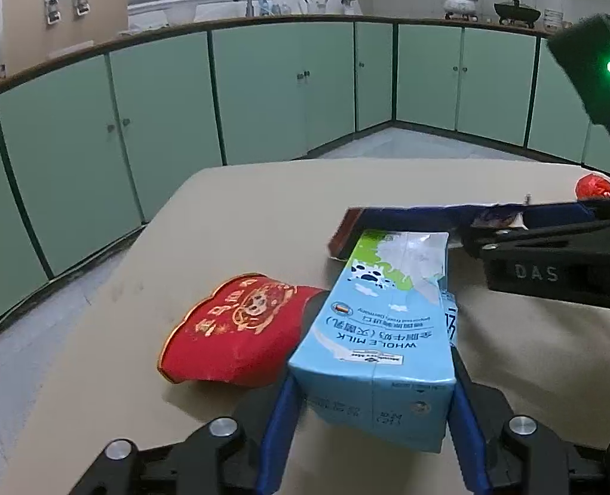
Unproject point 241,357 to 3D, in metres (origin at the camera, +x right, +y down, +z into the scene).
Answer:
(-0.028, 0.046, 0.150)

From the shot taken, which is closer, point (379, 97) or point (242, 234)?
point (242, 234)

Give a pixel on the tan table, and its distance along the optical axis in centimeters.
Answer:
(229,215), 34.6 centimeters

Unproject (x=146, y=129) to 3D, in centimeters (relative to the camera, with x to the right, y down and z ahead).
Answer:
(-60.7, -43.7, 123.4)

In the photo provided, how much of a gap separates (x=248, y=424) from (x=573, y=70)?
146mm

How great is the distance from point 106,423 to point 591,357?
0.28 metres

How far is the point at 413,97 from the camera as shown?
216.6 cm

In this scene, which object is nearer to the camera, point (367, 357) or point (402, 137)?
point (367, 357)

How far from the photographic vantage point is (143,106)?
118.7 centimetres

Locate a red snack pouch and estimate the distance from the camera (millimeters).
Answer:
(235, 328), 167 millimeters

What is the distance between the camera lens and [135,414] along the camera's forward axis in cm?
16.8

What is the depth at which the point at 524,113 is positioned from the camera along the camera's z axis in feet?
5.56

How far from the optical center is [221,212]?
356 mm

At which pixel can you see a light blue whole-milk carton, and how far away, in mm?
(385,322), 125 mm

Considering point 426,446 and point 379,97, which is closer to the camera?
point 426,446

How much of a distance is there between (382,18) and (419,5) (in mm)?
666

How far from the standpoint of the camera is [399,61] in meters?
2.11

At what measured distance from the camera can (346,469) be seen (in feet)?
0.44

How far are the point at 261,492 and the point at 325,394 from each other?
1.76 inches

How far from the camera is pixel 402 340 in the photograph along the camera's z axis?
11.4cm
